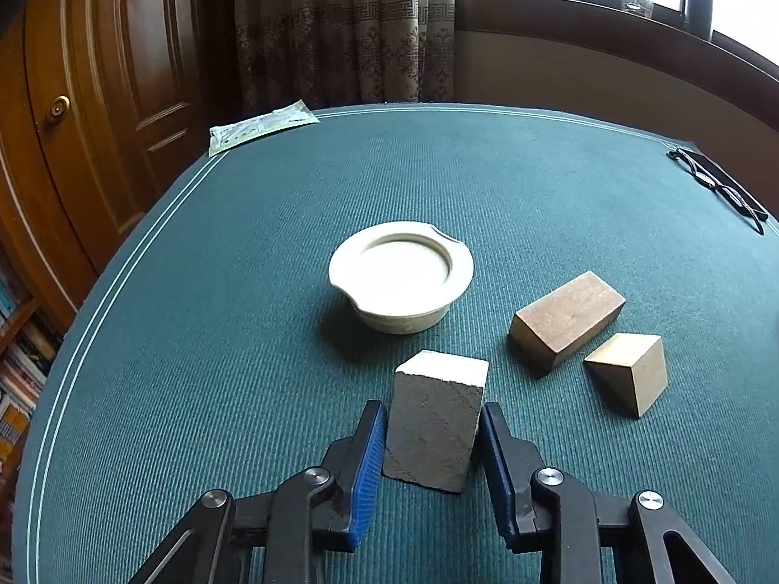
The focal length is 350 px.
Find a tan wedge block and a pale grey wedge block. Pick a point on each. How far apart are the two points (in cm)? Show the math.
Tan wedge block: pixel (632, 371), depth: about 12.3 cm
Pale grey wedge block: pixel (437, 427), depth: about 10.8 cm
Gap across the image: about 8.2 cm
Depth gap = 12.3 - 10.8 = 1.5 cm
Total distance = sqrt(gap across the image^2 + depth gap^2) = sqrt(8.2^2 + 1.5^2) = 8.3 cm
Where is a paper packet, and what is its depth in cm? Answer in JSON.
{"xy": [262, 125], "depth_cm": 35.4}
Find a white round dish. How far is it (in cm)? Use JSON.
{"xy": [400, 274], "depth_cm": 15.4}
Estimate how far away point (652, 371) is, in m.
0.13
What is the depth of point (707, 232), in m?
0.23
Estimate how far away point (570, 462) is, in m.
0.12
